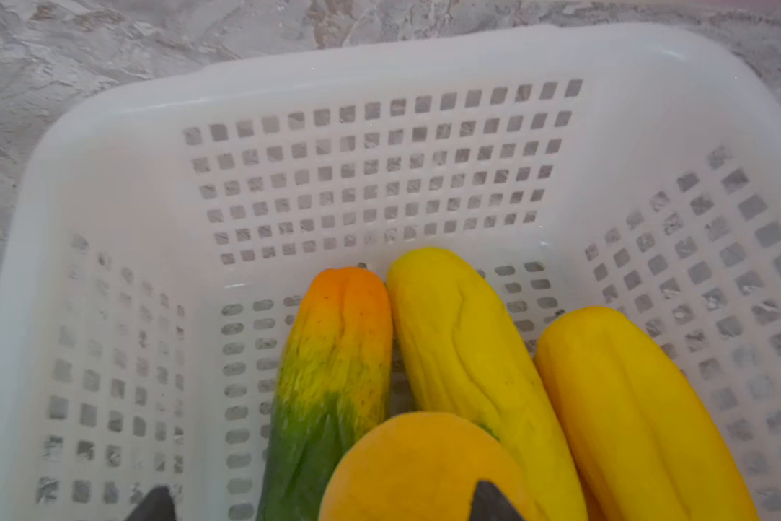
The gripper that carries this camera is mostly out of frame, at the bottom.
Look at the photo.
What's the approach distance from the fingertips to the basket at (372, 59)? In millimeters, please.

138 millimeters

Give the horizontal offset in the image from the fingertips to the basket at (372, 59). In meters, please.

right 0.023 meters

